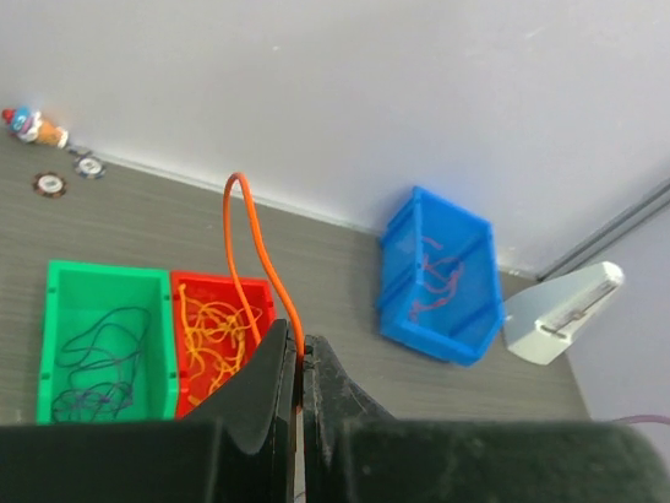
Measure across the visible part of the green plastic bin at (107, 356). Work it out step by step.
Real size ≈ 11.8 cm
Edges: (43, 342), (173, 342)
Size in pixels = 173 − 43 = 130 px
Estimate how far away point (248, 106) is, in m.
0.706
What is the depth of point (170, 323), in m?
0.546
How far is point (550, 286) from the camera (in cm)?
87.1
